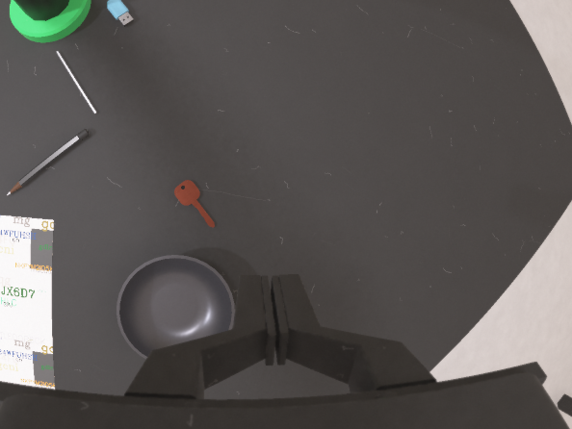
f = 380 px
[request] Give the sideways, vertical and forward/back distances from the fingertips to the driver bit @ <76, 83>. I need it in inches. Reply in plain English.
[reply] 6.6 inches left, 1.4 inches up and 11.5 inches forward, relative to the hand.
[request] how much sideways and how much vertical for the gripper to target the bowl @ <172, 303>
I need it in inches. Reply in plain English.
[reply] 2.8 inches left and 7.1 inches down to line up with the bowl @ <172, 303>.
[request] What planar nudge makes the fingers point straight at the plug @ <119, 12> (inches)? Tell me briefly.
[reply] Just 5.0 inches left and 4.2 inches up.
[request] After going 7 inches forward, am I still short of the pencil @ <50, 160>? (Y/N)
[reply] Y
[request] The pencil @ <50, 160> sits on which side of the fingers, left or right? Answer in a sentence.
[reply] For the pencil @ <50, 160>, it's left.
[request] How far ahead of your fingertips is the bowl @ <172, 303>, counting only the way the gripper faces (inches)? Tell me briefly.
[reply] Close to 8.6 inches.
[request] Say whether the spot at pixel <350, 226> is less than 5.2 inches from the pincer tips. (Y/N)
[reply] N
[request] Which of the key @ <191, 198> and the spot at pixel <408, 101> is closer to the fingertips? Answer in a sentence.
[reply] The key @ <191, 198> is the nearer one.
